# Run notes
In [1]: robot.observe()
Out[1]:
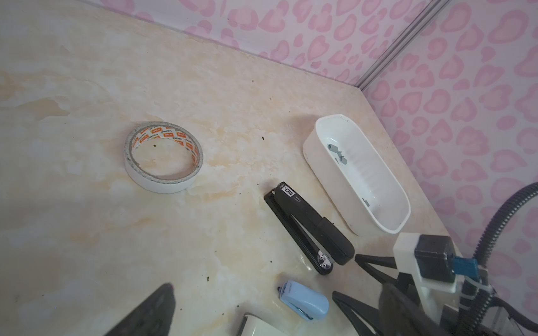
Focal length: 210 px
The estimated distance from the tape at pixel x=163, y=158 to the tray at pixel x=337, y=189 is 300 mm.
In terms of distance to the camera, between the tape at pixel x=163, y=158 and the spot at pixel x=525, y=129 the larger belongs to the spot at pixel x=525, y=129.
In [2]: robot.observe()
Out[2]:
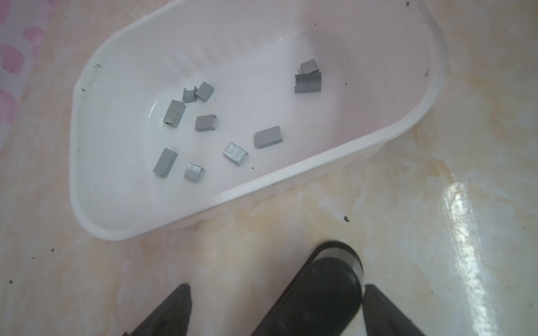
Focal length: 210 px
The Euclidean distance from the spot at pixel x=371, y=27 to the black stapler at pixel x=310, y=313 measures 187 mm.
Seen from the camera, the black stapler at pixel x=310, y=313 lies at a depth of 94 mm.
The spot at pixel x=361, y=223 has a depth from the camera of 154 mm.
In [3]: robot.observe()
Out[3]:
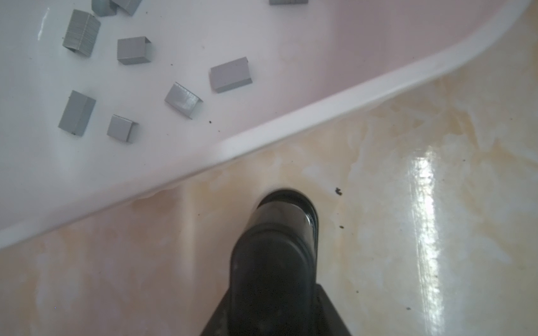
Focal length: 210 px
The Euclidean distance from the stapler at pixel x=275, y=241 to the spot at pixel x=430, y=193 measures 101 mm.
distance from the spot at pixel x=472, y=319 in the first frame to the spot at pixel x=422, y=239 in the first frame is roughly 74 mm
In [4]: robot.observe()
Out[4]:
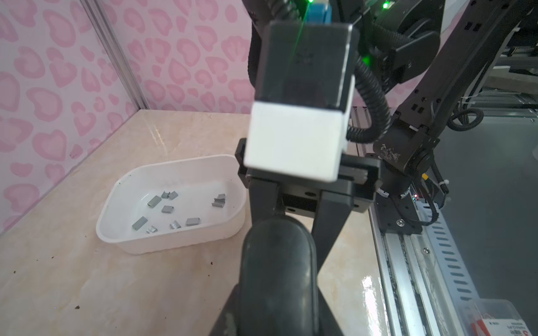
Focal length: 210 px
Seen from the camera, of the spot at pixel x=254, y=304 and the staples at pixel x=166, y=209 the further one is the staples at pixel x=166, y=209.
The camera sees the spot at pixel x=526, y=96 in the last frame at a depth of 646 mm.
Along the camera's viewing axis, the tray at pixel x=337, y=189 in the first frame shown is 405 mm out.
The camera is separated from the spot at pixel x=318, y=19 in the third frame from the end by 204 mm.
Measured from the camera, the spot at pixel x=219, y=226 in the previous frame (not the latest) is 129 mm away.
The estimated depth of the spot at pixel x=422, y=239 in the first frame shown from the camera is 206 mm.
